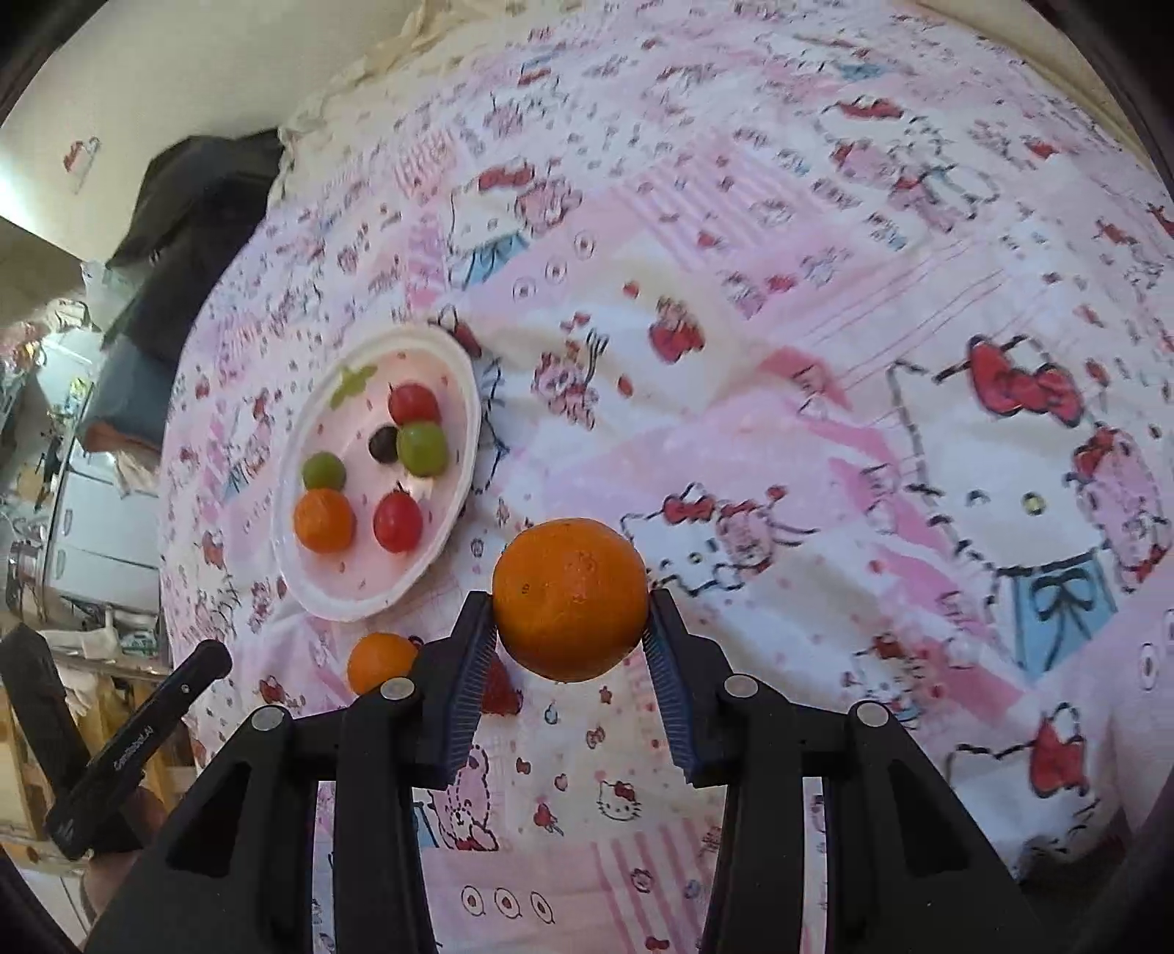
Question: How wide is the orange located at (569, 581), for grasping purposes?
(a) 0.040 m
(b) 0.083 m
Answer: (a) 0.040 m

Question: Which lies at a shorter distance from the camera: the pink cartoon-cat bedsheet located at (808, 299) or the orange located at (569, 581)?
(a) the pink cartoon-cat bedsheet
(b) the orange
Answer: (b) the orange

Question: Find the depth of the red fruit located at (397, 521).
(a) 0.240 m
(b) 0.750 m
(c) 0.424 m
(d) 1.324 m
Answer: (a) 0.240 m

